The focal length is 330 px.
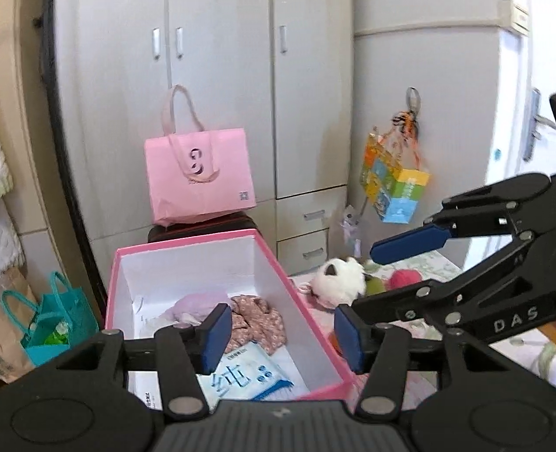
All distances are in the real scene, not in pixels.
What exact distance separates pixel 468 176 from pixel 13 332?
143.0cm

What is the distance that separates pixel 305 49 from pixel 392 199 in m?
0.61

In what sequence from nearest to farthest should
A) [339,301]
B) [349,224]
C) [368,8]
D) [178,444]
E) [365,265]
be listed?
[178,444], [339,301], [365,265], [368,8], [349,224]

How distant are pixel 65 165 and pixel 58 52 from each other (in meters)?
0.39

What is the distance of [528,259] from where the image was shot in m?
0.12

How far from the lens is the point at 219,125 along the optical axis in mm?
1024

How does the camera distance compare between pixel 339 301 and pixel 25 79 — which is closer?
pixel 339 301

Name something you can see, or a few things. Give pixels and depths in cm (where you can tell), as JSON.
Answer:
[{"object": "pink tote bag", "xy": [199, 181], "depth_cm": 94.4}, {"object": "blue-and-white tissue pack", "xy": [247, 376], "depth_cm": 33.5}, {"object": "pink box", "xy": [311, 387]}, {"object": "white plush toy", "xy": [340, 280], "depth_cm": 44.4}, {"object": "pink ball", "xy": [405, 278]}, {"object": "lilac plush", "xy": [197, 304], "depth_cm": 39.3}]

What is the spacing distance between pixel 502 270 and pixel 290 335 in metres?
0.28

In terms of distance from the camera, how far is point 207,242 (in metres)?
0.45

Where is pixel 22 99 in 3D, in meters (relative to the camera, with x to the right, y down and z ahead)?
(-0.842, -0.424, 0.771)

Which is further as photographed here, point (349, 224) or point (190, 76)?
point (349, 224)

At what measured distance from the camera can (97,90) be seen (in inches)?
31.60

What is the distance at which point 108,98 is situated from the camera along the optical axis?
32.58 inches

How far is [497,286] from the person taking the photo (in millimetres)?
114

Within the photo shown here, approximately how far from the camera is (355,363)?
0.10 m

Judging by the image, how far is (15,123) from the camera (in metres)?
0.78

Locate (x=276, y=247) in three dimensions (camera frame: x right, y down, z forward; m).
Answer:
(-0.004, 0.088, 1.342)
